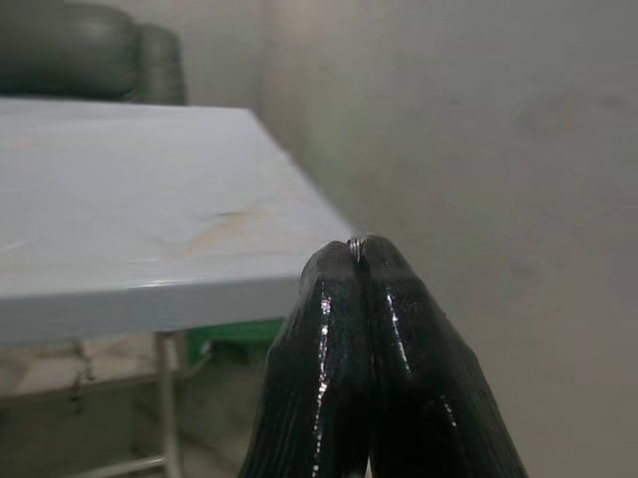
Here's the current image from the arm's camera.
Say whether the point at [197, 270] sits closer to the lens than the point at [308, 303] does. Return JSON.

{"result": false}

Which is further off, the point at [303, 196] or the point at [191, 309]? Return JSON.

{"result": "point at [303, 196]"}

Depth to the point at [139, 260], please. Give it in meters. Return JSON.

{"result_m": 0.314}

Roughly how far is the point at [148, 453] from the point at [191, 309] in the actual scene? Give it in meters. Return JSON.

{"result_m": 0.740}

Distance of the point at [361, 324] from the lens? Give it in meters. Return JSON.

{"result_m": 0.067}

